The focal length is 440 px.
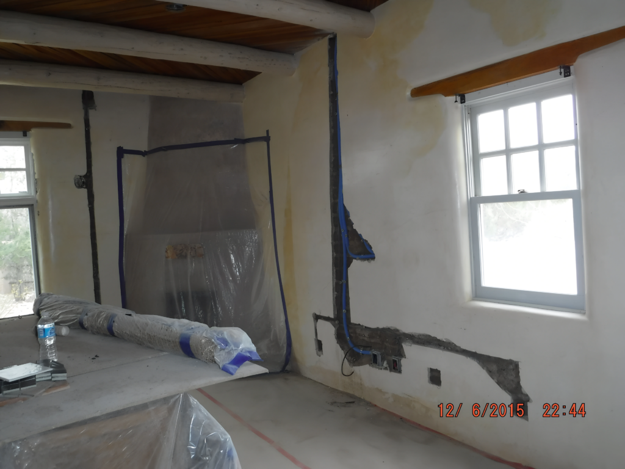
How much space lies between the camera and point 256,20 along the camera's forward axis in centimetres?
315

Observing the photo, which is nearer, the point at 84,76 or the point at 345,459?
the point at 345,459

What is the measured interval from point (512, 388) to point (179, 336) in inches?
72.2

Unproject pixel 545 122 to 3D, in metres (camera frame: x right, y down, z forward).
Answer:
(1.25, -0.60, 2.36)

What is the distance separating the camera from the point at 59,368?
6.33 ft

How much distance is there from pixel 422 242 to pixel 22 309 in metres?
4.47

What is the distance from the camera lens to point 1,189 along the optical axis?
4.73m

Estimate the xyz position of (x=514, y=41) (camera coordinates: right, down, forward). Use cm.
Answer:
(107, -102, 234)

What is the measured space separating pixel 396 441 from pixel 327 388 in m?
1.07

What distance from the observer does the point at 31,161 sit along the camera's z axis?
15.8 feet

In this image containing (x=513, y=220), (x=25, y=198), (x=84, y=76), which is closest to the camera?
(x=513, y=220)

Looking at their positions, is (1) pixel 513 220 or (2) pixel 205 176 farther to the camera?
(2) pixel 205 176

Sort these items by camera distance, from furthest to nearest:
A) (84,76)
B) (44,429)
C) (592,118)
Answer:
(84,76), (592,118), (44,429)

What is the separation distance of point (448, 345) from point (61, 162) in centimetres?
431

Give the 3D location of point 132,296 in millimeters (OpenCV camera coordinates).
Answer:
(-1988, 685, 4887)

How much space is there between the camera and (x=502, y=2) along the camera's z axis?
2373 mm

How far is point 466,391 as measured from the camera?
2.70 meters

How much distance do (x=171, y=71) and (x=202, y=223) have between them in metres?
1.50

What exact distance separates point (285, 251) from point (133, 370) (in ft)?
7.71

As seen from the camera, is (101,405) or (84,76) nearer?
(101,405)

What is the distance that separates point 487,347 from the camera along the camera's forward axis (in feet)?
8.45

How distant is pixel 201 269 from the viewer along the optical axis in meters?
4.49

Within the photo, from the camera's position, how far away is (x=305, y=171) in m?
3.93
